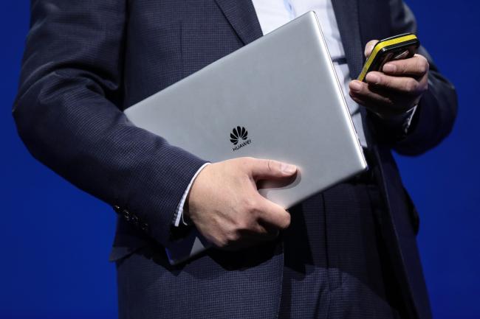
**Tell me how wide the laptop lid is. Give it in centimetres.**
29.5

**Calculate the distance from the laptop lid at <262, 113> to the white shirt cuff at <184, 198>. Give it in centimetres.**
15.8

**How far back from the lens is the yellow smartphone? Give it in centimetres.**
114.3

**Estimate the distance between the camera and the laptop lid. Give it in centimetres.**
110.7

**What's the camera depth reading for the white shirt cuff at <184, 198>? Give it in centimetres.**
109.3

